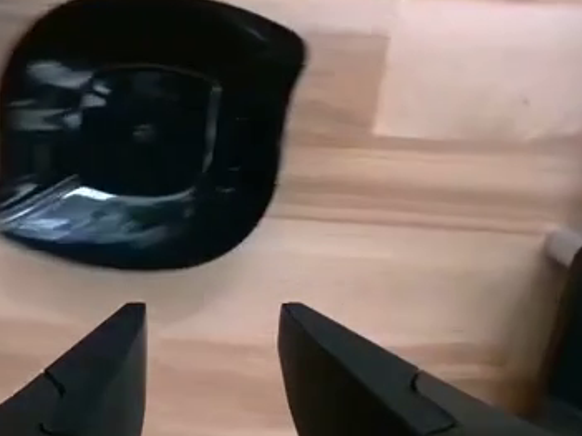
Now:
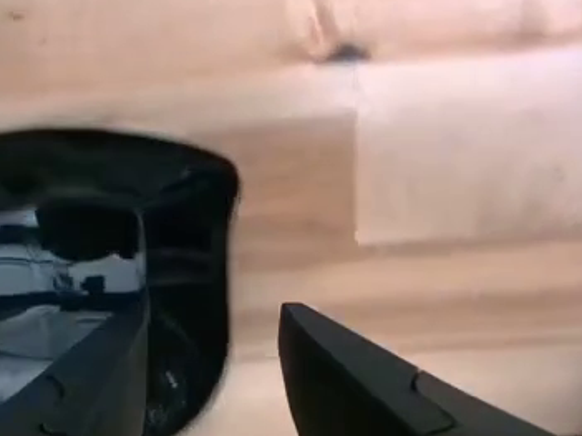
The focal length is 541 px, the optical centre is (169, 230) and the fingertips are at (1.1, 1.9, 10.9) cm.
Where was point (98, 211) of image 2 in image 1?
[186, 78]
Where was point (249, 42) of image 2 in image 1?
out of view
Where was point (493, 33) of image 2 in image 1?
out of view
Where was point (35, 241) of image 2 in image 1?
[132, 95]
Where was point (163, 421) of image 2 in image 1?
[202, 249]
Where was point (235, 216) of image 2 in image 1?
[294, 93]
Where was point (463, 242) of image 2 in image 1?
[449, 145]
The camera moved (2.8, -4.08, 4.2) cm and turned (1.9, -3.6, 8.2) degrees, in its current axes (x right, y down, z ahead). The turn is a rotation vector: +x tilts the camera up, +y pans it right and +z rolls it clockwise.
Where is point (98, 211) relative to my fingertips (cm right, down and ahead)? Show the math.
Same point in image 1: (186, 78)
Lens distortion: small
With the camera's turn undone = (186, 78) rotated by (-1.9, 3.6, -8.2) degrees = (199, 93)
Disparity in y = 93 - 211 = -118 px
Pixels from centre = 93 - 230 = -137 px
Depth = (focal length · move down - pixels from centre · move ahead) / disparity = (541 · (-4.08) - (-137) · 4.2) / (-118) = (-2207.28 - (-575.4)) / (-118) = -1631.88 / (-118) = 13.8 cm
Right of the camera = (x - centre x) · depth / focal length = (98 - 169) · 13.8 / 541 = -1.8 cm
Down from the camera = (y - centre y) · depth / focal length = (211 - 230) · 13.8 / 541 = -0.5 cm
From the fingertips = (right, down, depth) - fingertips = (-1.8, -0.5, 13.8) - (1.1, 1.9, 10.9) = (-2.9, -2.4, 2.9) cm
Would the fingertips close on that exact spot? no
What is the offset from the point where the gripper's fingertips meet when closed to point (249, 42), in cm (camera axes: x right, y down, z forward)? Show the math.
Same point in image 1: out of view, so can't triangulate
Depth ≈ 12.9 cm
Right of the camera = (x - centre x) · depth / focal length = (249 - 169) · 12.9 / 541 = 1.9 cm
Down from the camera = (y - centre y) · depth / focal length = (42 - 230) · 12.9 / 541 = -4.5 cm
From the fingertips = (right, down, depth) - fingertips = (1.9, -4.5, 12.9) - (1.1, 1.9, 10.9) = (0.8, -6.4, 2.0) cm
Would the fingertips close on that exact spot? no
